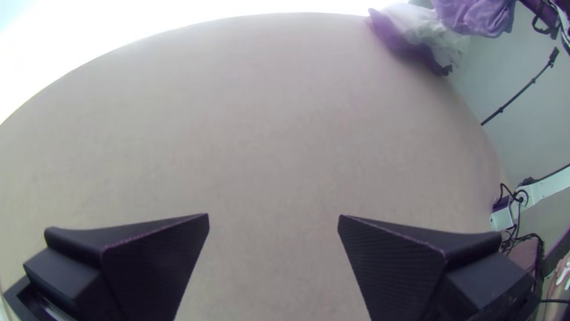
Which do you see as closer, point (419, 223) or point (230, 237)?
point (230, 237)

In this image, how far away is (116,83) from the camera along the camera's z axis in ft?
0.77

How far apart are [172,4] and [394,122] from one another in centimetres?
52.9

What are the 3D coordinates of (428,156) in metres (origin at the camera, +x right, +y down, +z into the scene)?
(0.257, -0.008, 0.333)

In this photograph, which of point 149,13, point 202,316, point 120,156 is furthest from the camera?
point 149,13

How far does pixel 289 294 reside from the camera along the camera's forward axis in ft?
0.63

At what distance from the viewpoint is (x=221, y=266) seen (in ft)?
0.61

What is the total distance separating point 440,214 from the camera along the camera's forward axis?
289mm

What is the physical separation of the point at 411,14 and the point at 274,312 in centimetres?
63.8

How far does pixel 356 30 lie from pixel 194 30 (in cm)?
38.4

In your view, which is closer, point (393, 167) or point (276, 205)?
point (276, 205)

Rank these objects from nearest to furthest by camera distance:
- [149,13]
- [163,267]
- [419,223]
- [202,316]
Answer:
[163,267] → [202,316] → [419,223] → [149,13]

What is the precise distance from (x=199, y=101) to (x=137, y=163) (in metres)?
0.11

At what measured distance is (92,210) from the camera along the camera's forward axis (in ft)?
0.54

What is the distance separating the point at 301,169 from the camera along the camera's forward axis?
254mm

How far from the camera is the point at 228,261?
19.0cm

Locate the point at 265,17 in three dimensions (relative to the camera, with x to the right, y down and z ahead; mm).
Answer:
(-36, -294, 382)

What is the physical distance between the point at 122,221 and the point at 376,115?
0.38 m

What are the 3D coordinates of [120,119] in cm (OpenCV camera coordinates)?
(-20.7, -5.3, 21.7)

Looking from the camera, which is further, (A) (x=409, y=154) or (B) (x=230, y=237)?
(A) (x=409, y=154)

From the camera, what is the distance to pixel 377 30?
1.563 feet

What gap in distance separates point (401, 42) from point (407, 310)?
0.57 m

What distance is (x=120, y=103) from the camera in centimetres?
22.5
